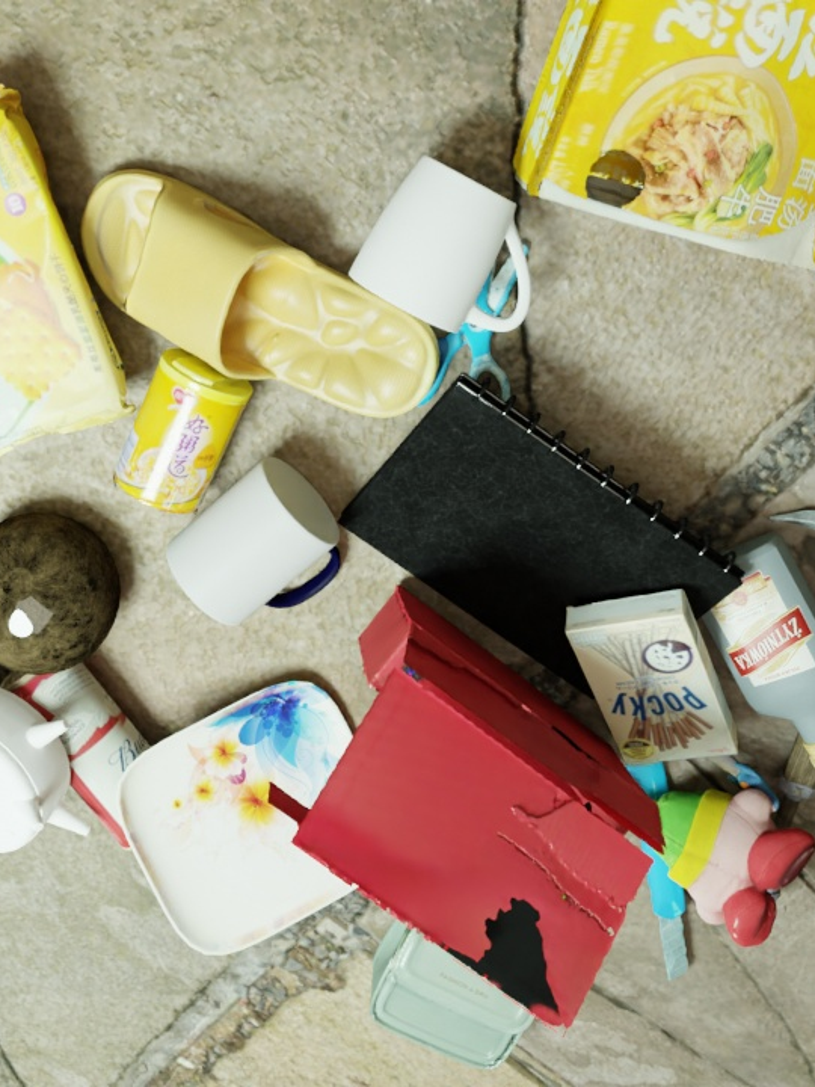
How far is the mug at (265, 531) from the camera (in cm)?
99.0
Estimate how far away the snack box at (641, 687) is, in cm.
96.7
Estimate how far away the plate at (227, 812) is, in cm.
106.2
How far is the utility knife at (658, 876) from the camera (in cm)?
106.3
